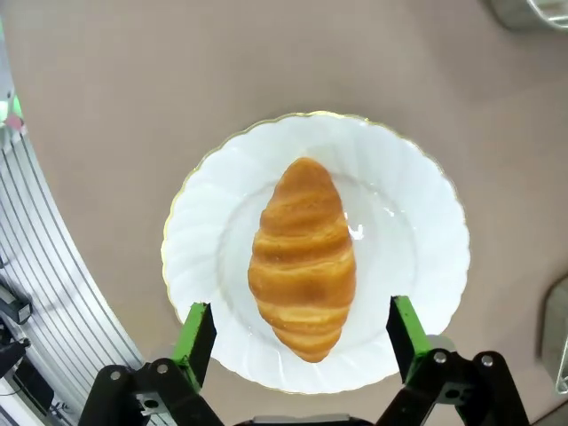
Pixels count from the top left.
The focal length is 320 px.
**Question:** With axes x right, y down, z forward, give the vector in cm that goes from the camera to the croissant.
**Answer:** 1.0, 2.2, 18.1

